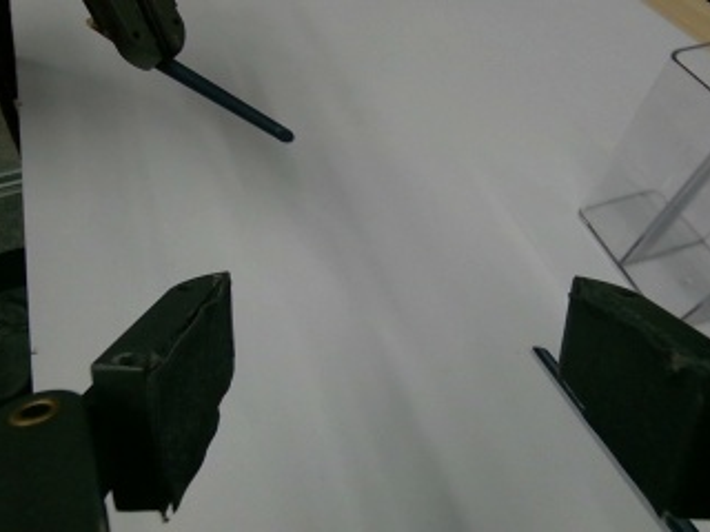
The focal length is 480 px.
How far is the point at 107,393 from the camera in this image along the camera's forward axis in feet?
0.21

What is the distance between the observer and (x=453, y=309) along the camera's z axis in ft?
0.81

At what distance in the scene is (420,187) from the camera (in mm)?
294

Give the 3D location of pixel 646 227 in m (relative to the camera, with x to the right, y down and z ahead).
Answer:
(0.145, -0.019, 0.239)

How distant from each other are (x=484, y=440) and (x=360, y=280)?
99 millimetres

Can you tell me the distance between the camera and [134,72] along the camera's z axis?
1.176ft

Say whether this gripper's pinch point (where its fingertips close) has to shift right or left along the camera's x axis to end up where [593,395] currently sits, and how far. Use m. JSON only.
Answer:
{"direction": "right", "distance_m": 0.035}

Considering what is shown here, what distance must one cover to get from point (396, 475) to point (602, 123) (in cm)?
26.8

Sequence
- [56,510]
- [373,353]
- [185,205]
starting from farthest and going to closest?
[185,205], [373,353], [56,510]

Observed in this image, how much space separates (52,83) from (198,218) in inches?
7.25

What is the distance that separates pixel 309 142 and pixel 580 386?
25.8 cm

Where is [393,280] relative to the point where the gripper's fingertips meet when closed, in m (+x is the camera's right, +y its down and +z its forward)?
(0.013, 0.001, 0.145)

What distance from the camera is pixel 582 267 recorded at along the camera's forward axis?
0.26 meters

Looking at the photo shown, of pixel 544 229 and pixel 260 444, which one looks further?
pixel 544 229

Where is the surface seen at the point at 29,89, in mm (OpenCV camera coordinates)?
(-238, -129, 348)

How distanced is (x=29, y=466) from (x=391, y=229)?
235mm

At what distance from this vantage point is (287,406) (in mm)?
221

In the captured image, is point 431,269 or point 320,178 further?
point 320,178

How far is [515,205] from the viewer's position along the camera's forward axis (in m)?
0.29

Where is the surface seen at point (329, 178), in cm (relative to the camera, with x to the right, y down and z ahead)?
(-1.6, -5.4, 29.9)

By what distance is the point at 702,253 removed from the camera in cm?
21.1

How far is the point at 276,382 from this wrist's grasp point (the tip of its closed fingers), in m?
0.13

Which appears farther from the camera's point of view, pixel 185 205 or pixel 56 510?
pixel 185 205

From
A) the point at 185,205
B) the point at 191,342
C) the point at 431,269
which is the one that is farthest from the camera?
the point at 185,205

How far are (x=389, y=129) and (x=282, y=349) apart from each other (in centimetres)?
16.8

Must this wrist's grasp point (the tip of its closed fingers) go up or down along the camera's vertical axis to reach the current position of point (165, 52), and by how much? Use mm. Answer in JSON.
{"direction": "up", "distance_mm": 99}

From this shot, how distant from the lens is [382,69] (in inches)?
14.15
